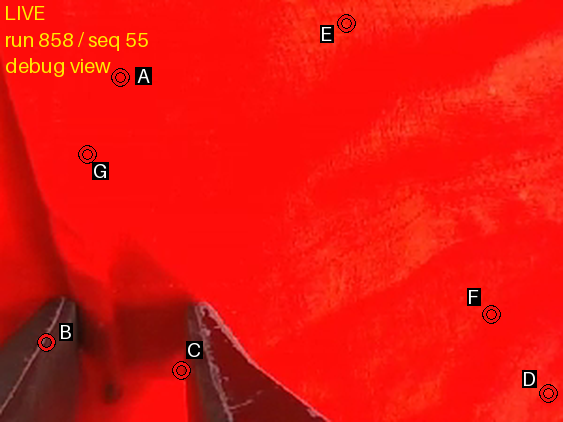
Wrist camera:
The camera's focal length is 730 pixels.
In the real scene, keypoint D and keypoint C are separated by 5.1in, point to point.
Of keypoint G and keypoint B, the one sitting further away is keypoint G.
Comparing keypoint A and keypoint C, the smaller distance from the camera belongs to keypoint A.
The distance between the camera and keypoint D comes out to 9.4in.
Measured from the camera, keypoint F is 8.3in away.
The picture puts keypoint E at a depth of 6.2in.
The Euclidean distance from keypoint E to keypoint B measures 3.6in.
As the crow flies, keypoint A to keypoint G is 0.6in.
